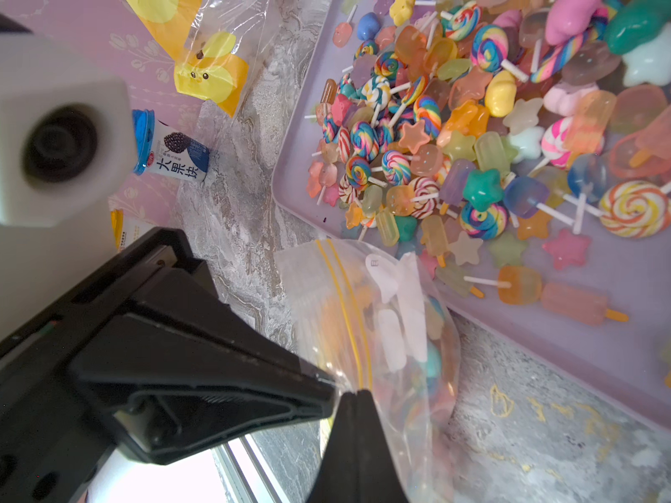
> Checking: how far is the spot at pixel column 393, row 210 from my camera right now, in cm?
I'd say 20.5 cm.
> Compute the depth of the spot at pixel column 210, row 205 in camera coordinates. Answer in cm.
Somewhere near 49.2 cm.
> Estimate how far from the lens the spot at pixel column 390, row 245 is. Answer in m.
Depth: 0.210 m.
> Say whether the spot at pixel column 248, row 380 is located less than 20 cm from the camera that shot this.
Yes.
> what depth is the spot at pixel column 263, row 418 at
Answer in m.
About 0.113 m from the camera.
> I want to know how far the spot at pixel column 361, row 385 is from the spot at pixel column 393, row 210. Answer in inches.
My estimate is 5.0 in.
